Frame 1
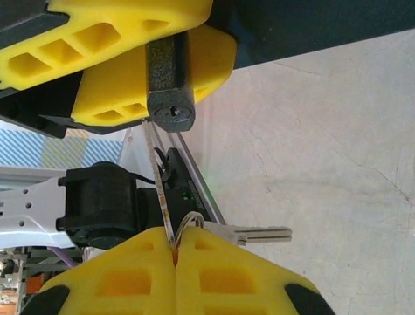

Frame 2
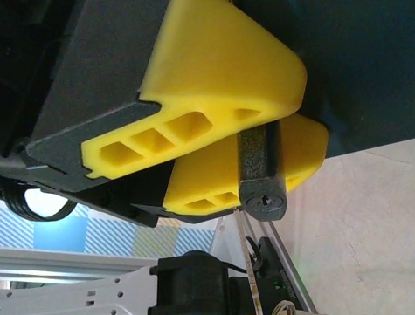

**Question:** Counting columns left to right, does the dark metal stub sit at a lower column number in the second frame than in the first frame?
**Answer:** no

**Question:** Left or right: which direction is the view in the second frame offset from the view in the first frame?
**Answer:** left

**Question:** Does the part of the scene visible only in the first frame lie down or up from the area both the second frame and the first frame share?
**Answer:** down

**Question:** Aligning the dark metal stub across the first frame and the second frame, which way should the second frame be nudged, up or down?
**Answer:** up

